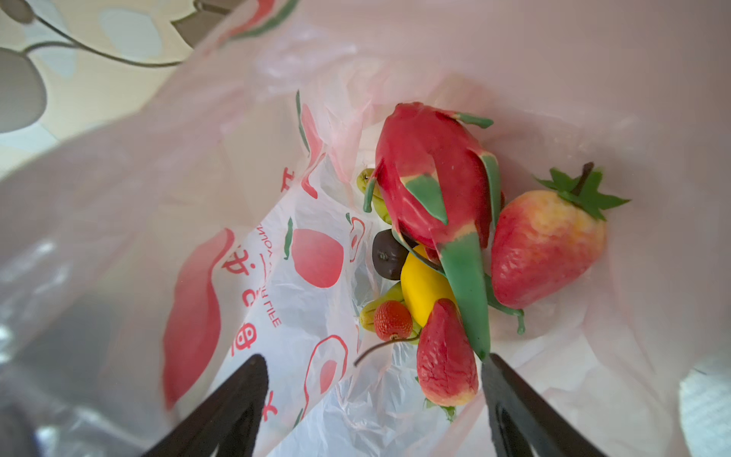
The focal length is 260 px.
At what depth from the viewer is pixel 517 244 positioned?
0.497ft

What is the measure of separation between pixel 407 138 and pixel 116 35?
1.510 ft

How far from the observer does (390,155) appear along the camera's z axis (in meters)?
0.20

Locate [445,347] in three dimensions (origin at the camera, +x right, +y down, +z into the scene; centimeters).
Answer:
(5.1, 8.1, 17.8)

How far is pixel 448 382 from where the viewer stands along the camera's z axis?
0.17 metres

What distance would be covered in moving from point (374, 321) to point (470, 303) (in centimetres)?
12.0

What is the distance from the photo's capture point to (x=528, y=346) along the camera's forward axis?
0.21 metres

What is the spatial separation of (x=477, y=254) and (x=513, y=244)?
31 millimetres

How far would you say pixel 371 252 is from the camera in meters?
0.32

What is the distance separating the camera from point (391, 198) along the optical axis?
0.20 m

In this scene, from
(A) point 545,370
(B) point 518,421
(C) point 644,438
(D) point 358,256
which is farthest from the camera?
(D) point 358,256

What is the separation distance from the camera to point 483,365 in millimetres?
103

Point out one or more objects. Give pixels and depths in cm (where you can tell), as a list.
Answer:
- green pear (377, 197)
- small strawberry (393, 320): 26.5 cm
- pink-red dragon fruit (430, 185): 17.4 cm
- dark plum (387, 254): 29.5 cm
- long red fruit (444, 357): 17.7 cm
- yellow lemon (422, 289): 23.7 cm

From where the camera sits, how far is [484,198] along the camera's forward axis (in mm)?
183

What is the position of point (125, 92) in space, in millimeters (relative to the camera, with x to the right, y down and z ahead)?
(-382, -188, 396)

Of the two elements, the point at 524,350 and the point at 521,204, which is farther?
the point at 524,350

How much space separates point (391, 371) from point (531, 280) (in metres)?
0.17

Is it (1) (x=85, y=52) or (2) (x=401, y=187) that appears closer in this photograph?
(2) (x=401, y=187)
